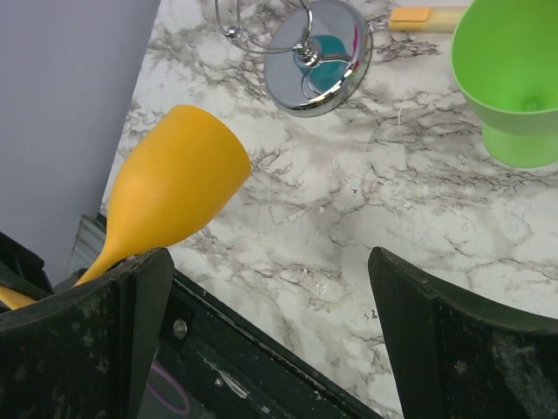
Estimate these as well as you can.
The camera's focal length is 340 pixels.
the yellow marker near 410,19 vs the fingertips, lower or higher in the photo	higher
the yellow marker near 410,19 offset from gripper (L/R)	0.14 meters right
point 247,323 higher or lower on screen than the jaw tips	lower
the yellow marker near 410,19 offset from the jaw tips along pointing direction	0.31 meters
